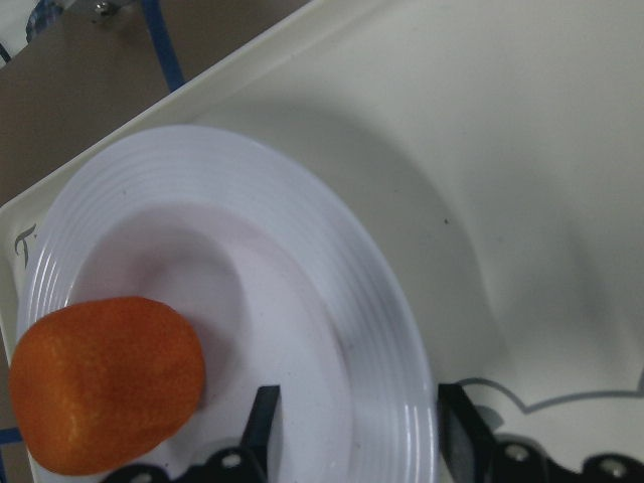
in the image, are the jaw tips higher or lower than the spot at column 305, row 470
The jaw tips are higher in the image.

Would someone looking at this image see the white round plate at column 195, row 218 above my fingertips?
Yes.

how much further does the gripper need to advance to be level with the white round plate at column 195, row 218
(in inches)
Around 1.6 in forward.

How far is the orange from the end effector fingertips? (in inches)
The gap is 3.7 in.

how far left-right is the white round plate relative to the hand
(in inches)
Something like 2.5 in to the left.

